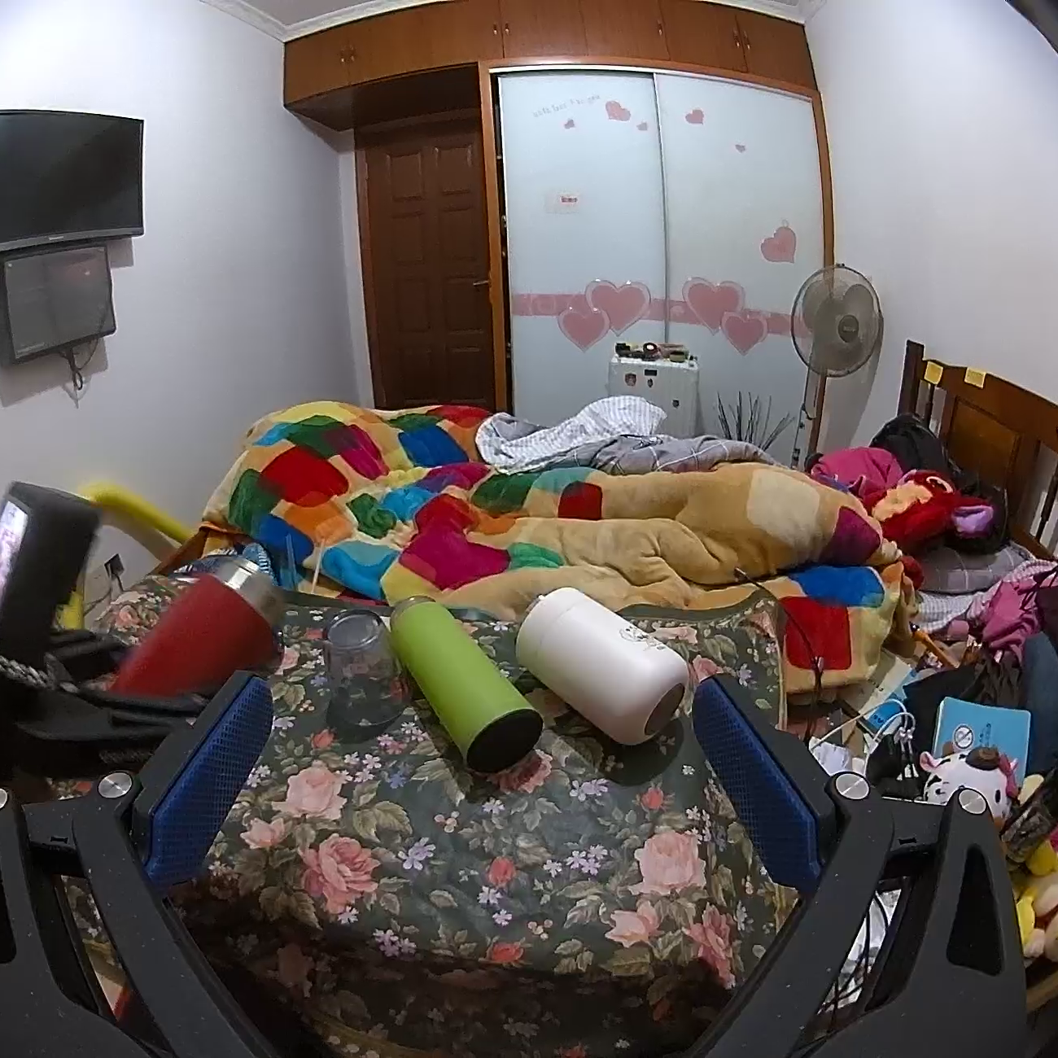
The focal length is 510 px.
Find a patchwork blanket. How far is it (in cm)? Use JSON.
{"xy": [494, 521], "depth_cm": 89.5}
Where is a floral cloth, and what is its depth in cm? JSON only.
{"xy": [461, 880], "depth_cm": 28.2}
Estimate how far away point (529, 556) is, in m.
0.79
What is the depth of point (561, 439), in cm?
110.2
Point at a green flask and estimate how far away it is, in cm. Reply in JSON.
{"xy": [461, 684], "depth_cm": 37.4}
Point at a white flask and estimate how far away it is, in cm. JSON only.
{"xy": [600, 675], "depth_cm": 35.3}
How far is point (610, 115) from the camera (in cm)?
152.2
